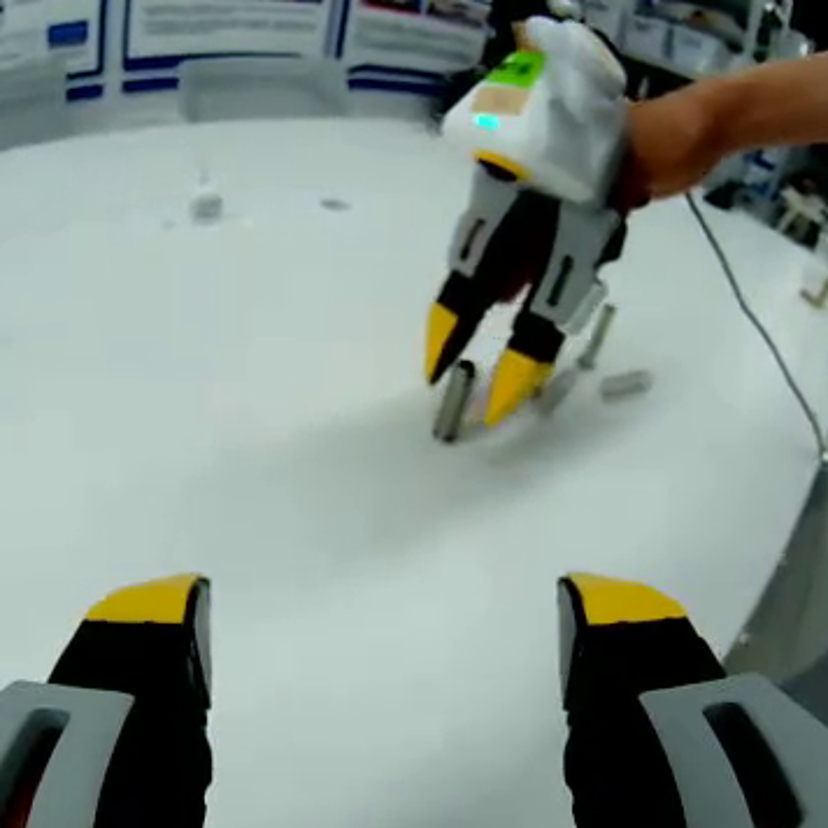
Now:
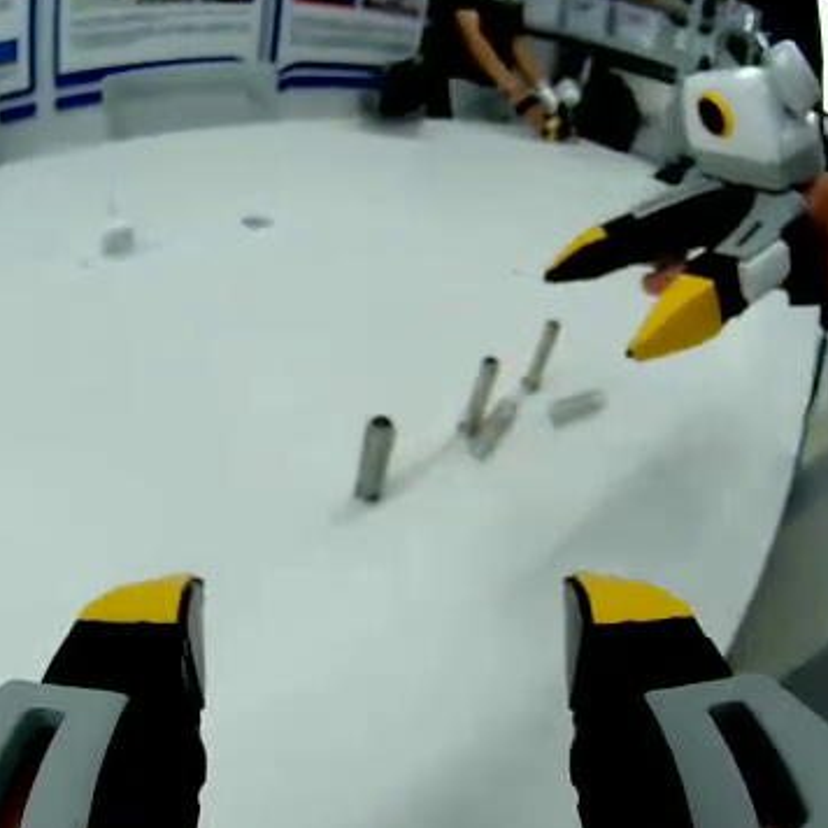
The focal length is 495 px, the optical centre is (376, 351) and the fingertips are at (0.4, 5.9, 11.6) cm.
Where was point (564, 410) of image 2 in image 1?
[613, 387]
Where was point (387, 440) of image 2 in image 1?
[468, 386]
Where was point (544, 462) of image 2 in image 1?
[594, 428]
